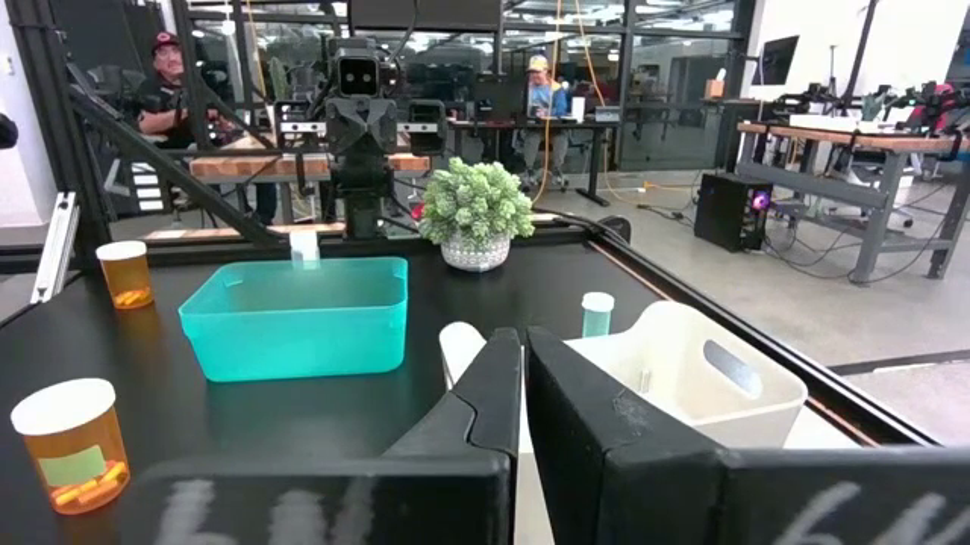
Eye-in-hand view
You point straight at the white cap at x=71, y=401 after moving 25.0 cm left and 11.5 cm down.
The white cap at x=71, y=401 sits 28.3 cm from the camera.
